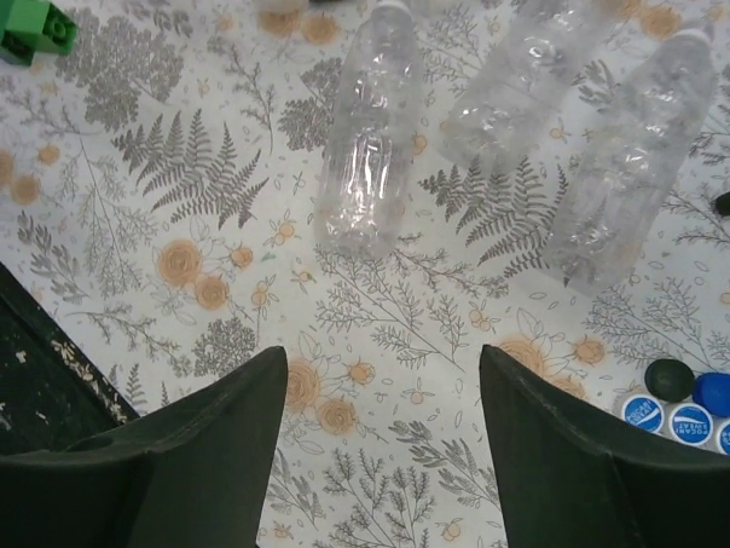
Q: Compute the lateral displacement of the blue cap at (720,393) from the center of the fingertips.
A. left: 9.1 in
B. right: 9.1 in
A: B
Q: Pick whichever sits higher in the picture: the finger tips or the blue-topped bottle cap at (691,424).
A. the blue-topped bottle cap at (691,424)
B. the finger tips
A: B
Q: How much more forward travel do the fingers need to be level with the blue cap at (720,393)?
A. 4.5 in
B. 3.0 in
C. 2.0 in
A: B
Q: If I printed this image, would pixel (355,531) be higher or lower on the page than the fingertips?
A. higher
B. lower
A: B
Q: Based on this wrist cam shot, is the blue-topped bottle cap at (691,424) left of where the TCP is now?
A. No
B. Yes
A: A
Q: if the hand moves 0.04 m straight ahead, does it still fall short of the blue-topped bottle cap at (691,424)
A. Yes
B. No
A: A
